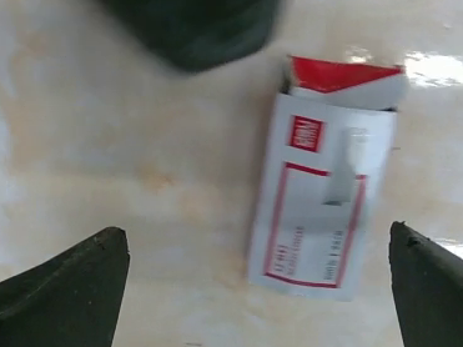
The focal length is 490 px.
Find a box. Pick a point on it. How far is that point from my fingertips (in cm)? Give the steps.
Where the fingertips would meet: pixel (255, 239), depth ≈ 14.9 cm
Box: pixel (333, 125), depth ≈ 14.6 cm
Forward = object depth − fingertip depth = 14.6 − 14.9 = -0.3 cm
Right of the fingertips ≈ 2.3 cm
Down from the fingertips ≈ -3.4 cm
Straight-line distance = √(forward² + right² + down²) = √((-0.3)² + 2.3² + (-3.4)²) = 4.1 cm
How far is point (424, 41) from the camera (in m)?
0.152
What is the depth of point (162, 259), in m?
0.187
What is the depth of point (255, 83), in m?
0.161
